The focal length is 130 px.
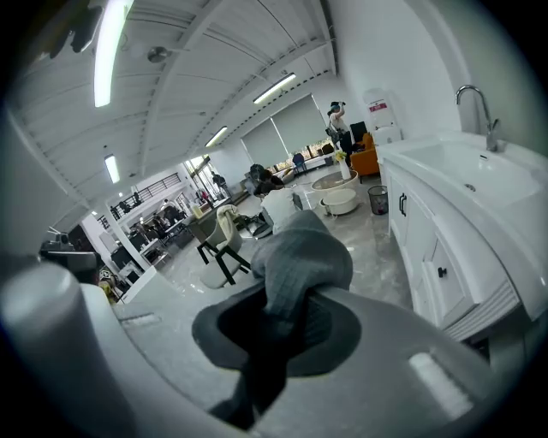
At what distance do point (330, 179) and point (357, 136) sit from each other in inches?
111.73

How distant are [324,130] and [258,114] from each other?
2765mm

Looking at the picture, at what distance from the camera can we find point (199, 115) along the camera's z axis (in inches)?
105.16

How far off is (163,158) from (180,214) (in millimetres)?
2162

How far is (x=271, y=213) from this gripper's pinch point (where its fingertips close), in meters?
1.397

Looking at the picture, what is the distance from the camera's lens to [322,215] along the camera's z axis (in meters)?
1.898

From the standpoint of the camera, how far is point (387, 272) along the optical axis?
76.8cm

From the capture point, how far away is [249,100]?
3187 millimetres

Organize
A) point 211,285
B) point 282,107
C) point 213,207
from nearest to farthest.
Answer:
point 211,285, point 213,207, point 282,107

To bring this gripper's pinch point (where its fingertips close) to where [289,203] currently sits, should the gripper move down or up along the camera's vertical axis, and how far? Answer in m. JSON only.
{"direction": "up", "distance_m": 0.208}

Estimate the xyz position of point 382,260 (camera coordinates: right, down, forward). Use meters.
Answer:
(0.876, 0.363, 0.870)

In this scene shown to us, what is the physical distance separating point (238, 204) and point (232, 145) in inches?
115.62

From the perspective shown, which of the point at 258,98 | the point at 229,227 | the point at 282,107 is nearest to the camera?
the point at 229,227

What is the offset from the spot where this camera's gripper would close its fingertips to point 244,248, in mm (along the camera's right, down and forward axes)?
(-525, 478, 1987)

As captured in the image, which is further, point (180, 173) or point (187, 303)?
point (180, 173)

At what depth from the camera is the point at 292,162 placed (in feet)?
16.620

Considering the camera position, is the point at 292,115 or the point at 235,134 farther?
the point at 235,134

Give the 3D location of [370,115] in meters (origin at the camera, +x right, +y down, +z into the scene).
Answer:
(1.172, -1.261, 1.161)

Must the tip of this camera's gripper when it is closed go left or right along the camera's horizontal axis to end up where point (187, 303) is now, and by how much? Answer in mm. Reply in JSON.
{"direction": "left", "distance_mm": 1229}

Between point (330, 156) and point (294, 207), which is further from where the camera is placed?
point (330, 156)

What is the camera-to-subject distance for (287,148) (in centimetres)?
512.4

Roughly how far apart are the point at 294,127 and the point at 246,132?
2.196 meters

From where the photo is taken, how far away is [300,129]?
4.478 metres

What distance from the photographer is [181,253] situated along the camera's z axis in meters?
3.509

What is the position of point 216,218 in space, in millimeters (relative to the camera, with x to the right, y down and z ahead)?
(-1103, 34, 2253)

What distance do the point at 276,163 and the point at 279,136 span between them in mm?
1212

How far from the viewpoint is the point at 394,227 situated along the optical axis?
809 millimetres
